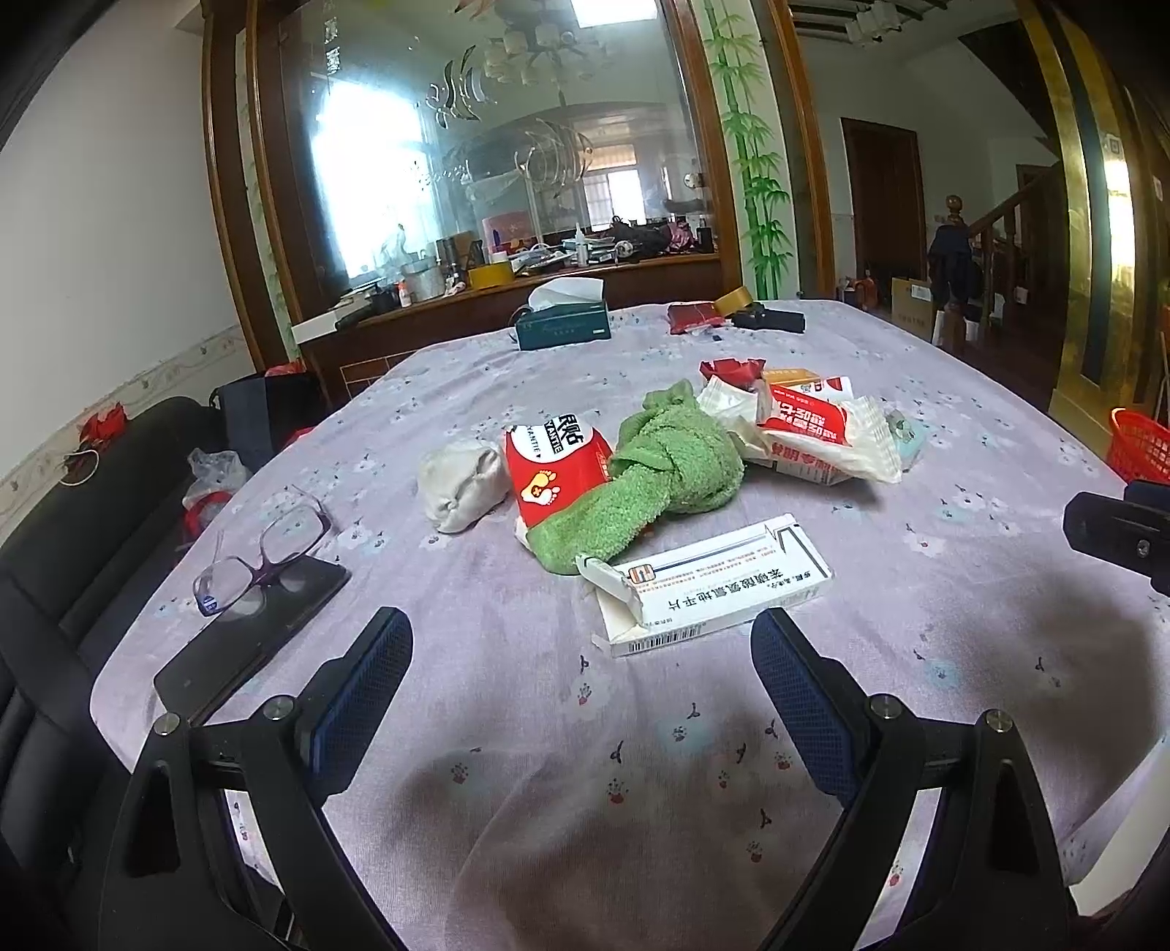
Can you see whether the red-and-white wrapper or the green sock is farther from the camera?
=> Between the green sock and the red-and-white wrapper, the one that lies farther from the camera is the red-and-white wrapper.
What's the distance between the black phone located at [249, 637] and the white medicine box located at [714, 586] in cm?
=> Straight-line distance, the black phone to the white medicine box located at [714, 586]: 28.3 cm.
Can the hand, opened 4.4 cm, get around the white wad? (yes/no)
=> no
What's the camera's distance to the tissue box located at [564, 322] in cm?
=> In this image, the depth of the tissue box located at [564, 322] is roughly 66.5 cm.
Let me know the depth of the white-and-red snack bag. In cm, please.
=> Measured from the camera, the white-and-red snack bag is 23.8 cm away.
